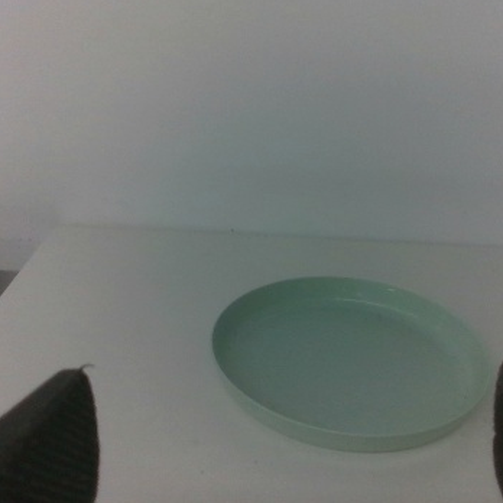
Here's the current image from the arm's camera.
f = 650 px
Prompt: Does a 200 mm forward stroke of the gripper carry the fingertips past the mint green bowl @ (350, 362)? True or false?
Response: false

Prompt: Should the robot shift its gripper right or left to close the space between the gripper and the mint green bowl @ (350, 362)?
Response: right

